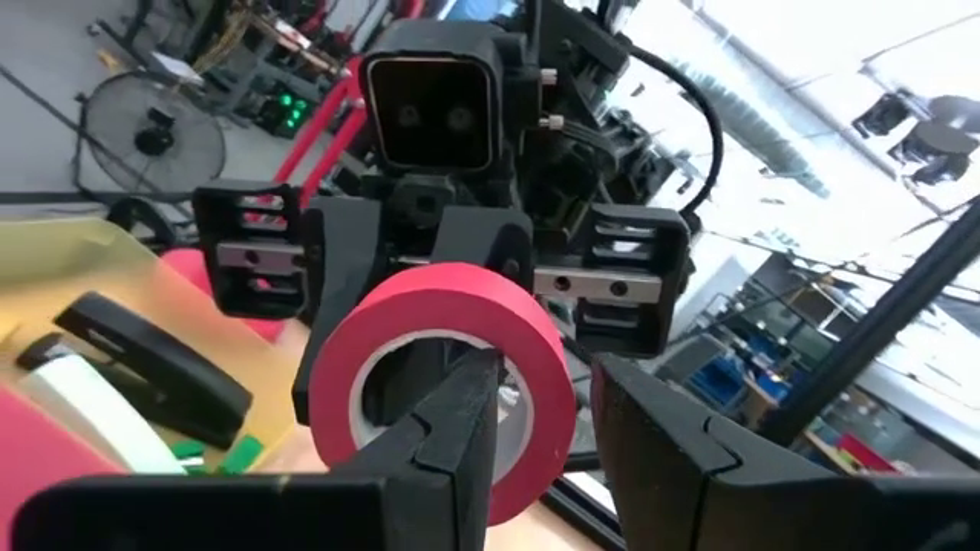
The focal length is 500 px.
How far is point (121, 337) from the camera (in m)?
0.352
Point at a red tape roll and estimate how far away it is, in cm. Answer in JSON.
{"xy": [454, 300], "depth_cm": 11.5}
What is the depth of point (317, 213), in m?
0.166
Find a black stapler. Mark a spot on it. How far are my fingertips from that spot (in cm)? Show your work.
Where the fingertips would meet: pixel (539, 368), depth ≈ 11.0 cm
Black stapler: pixel (181, 392), depth ≈ 37.3 cm
Ahead = object depth - fingertip depth = 37.3 - 11.0 = 26.3 cm
Right of the fingertips ≈ -24.7 cm
Down from the fingertips ≈ 6.5 cm
Straight-line distance = sqrt(ahead^2 + right^2 + down^2) = sqrt(26.3^2 + (-24.7)^2 + 6.5^2) = 36.7 cm
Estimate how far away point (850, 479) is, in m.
0.038
